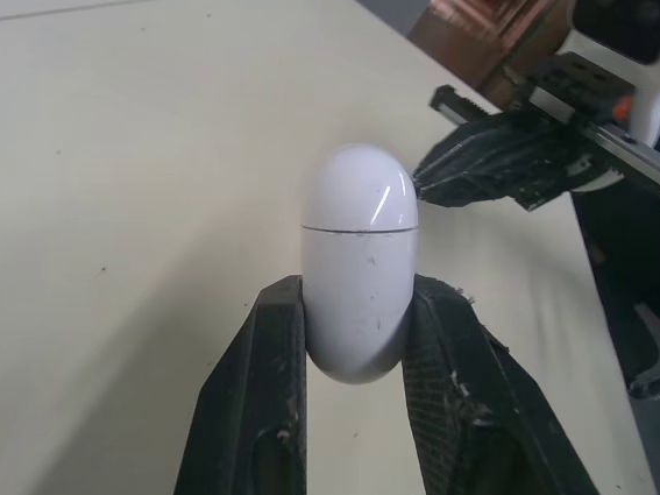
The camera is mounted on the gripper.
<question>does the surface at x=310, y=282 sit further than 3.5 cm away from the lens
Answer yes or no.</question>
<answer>yes</answer>
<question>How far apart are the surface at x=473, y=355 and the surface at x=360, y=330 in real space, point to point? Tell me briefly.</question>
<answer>Somewhere around 1.9 cm.</answer>
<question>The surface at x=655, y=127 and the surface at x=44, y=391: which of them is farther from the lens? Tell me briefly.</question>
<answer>The surface at x=655, y=127 sits farther back.</answer>
